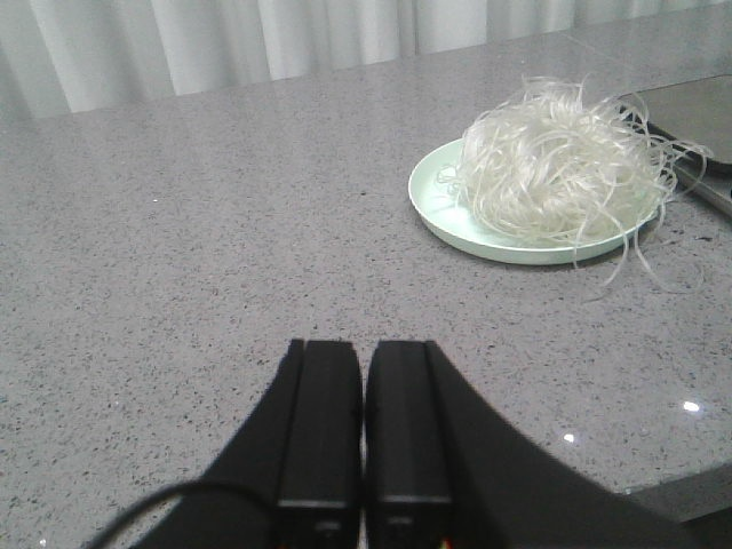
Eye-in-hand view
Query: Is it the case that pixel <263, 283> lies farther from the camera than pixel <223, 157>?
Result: No.
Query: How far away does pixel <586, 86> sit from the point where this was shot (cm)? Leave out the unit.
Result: 62.9
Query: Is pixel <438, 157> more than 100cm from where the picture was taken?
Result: No.
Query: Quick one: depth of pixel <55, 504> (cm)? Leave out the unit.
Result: 27.5
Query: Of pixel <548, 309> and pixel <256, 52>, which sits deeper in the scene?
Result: pixel <256, 52>
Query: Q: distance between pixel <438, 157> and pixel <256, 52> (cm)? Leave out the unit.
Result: 38.9
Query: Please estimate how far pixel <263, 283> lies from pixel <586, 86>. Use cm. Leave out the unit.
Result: 44.2
